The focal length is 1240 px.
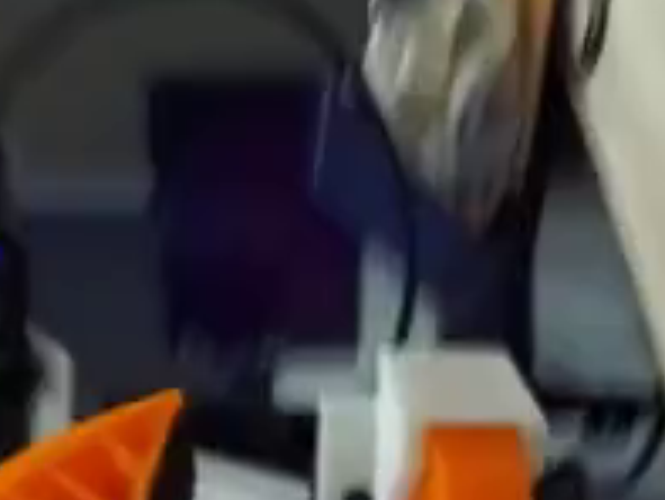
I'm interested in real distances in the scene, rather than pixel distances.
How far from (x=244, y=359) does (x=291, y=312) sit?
0.18 meters

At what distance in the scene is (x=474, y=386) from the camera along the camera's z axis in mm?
293

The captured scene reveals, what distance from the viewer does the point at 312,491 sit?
1.155 ft

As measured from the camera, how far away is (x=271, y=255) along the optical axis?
7.252 feet

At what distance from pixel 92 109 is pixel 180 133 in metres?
2.24

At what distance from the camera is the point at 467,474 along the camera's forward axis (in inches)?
9.95

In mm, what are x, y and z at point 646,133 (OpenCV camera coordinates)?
(179, -66, 693)

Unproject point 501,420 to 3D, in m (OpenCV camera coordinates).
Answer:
(0.038, 0.039, 0.276)

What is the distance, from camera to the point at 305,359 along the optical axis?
243.4cm

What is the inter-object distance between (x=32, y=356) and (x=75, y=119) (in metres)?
3.98

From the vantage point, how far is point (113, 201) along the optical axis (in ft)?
14.38

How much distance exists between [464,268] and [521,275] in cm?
6.3

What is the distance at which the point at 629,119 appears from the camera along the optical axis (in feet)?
2.41

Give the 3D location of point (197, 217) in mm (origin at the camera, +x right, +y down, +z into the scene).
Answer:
(-225, -52, 2156)

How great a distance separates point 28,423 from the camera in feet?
1.26

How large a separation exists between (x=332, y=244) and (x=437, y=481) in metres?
1.92

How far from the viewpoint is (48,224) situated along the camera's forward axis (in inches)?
165.13

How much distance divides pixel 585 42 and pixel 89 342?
3.16 metres
